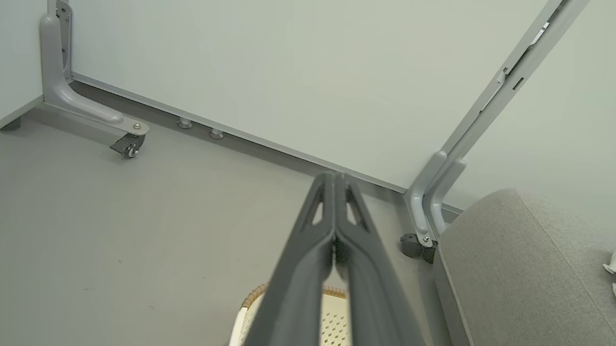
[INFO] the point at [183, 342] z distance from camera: 0.524 metres
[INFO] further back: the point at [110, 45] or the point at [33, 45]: the point at [110, 45]
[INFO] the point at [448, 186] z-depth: 0.950 metres
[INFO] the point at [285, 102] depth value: 0.822 metres
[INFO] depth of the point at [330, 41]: 0.732 metres
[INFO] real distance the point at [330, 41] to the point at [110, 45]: 0.504 metres
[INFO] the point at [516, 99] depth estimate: 0.800 metres
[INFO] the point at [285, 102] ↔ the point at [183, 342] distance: 0.554 metres
